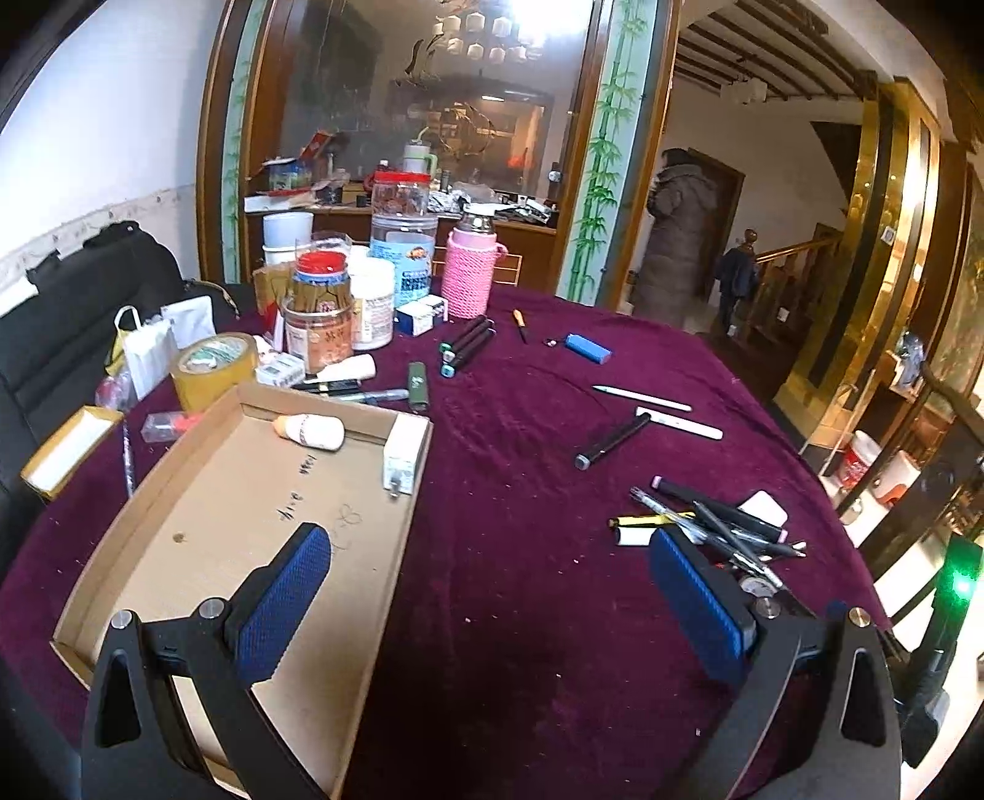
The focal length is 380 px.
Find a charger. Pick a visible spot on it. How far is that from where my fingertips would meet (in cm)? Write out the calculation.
Where the fingertips would meet: at (489, 512), depth ≈ 13.1 cm
Charger: at (402, 455), depth ≈ 27.0 cm
Forward = object depth − fingertip depth = 27.0 − 13.1 = 13.9 cm
Right of the fingertips ≈ -6.3 cm
Down from the fingertips ≈ -0.5 cm
Total distance = √(forward² + right² + down²) = √(13.9² + (-6.3)² + (-0.5)²) = 15.3 cm
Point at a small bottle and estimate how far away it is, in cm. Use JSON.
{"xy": [310, 431], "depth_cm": 29.9}
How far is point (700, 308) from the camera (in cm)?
403.9
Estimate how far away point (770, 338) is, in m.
2.584
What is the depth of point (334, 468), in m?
0.300
